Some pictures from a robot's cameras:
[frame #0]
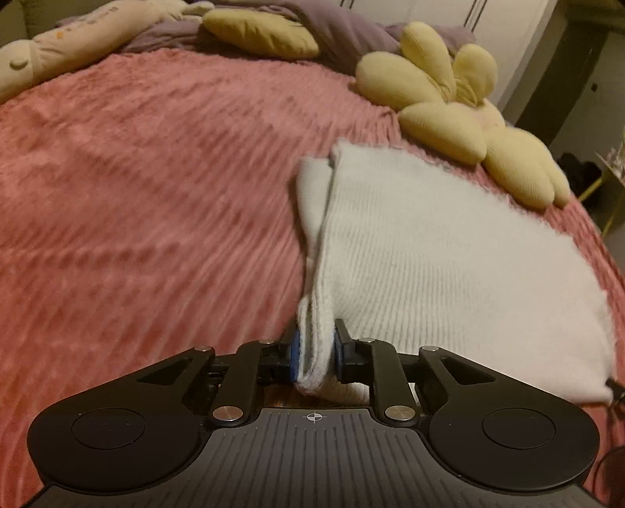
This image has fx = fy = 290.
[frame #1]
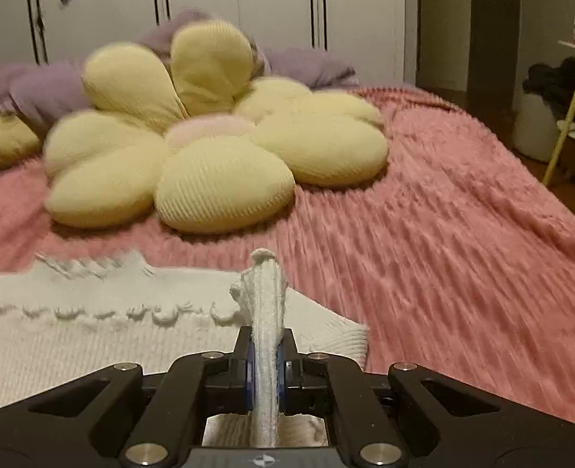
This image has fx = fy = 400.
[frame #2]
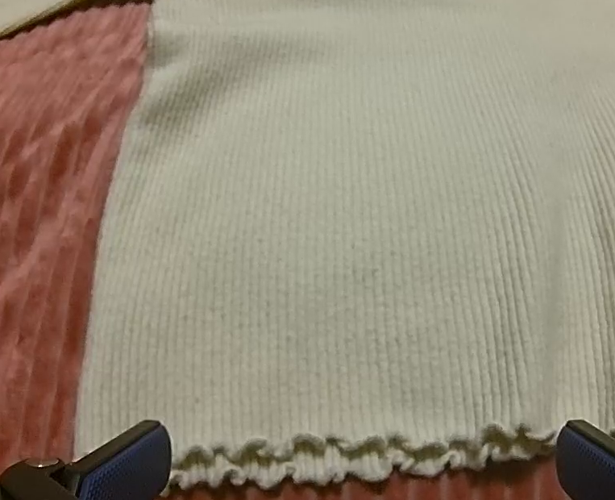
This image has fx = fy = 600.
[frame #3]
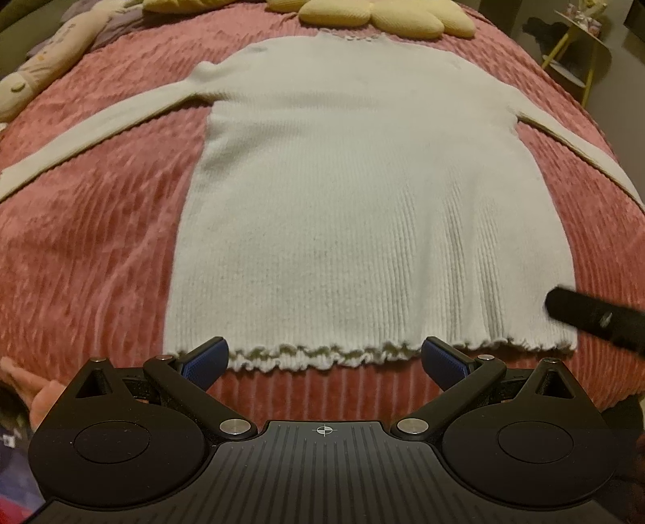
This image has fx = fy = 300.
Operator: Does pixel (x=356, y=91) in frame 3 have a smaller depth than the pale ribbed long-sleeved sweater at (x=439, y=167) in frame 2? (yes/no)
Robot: No.
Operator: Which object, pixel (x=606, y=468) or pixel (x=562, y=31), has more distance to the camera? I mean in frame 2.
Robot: Pixel (x=562, y=31).
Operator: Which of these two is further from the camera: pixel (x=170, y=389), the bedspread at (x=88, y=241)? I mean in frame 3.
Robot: The bedspread at (x=88, y=241).
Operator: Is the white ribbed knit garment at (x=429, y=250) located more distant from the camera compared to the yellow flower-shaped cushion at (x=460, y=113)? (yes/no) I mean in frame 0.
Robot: No.
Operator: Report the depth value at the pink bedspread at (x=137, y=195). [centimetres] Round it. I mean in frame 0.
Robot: 20 cm.
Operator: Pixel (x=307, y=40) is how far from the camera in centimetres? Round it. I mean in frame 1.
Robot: 186 cm.
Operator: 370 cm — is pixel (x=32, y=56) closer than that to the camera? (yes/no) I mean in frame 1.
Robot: Yes.
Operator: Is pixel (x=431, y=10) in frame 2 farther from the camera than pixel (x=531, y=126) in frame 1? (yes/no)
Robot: No.
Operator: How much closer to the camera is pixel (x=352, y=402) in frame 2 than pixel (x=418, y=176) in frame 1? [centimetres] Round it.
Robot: 26 cm.
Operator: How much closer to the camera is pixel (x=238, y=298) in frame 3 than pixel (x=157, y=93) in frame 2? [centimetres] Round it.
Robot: 8 cm.
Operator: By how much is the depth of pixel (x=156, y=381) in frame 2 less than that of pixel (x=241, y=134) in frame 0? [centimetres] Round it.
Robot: 7 cm.
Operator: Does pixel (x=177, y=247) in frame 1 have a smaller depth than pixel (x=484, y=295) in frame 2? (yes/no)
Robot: No.
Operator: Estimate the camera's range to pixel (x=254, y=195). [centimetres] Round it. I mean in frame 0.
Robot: 24 cm.
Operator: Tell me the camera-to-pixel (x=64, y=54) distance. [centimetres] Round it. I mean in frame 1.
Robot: 186 cm.
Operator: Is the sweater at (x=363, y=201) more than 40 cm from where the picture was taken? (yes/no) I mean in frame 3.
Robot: No.
